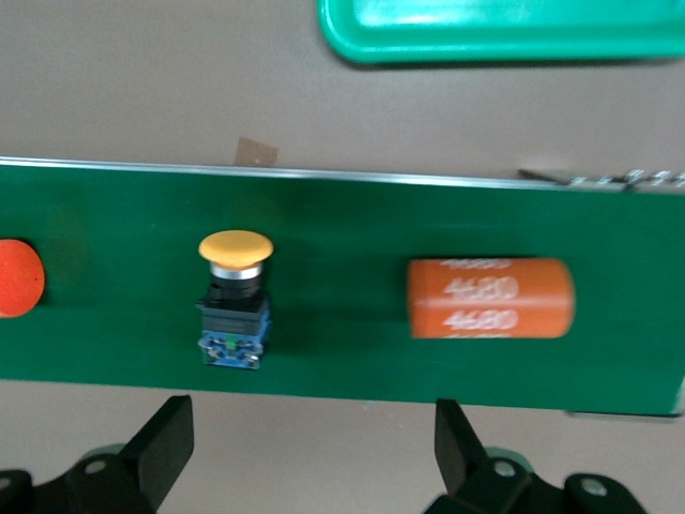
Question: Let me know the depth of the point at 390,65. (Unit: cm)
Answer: 27.4

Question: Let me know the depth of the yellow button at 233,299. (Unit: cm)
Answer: 23.2

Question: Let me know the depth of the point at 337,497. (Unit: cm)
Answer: 39.7

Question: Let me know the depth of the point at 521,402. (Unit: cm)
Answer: 27.6

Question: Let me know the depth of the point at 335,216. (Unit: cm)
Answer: 24.0

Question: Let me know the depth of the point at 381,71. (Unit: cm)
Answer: 27.6

